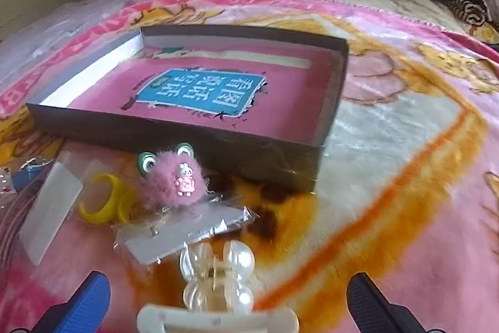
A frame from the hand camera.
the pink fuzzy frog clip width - 34 millimetres.
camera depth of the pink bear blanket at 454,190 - 174 millimetres.
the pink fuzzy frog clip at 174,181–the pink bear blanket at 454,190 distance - 202 millimetres.
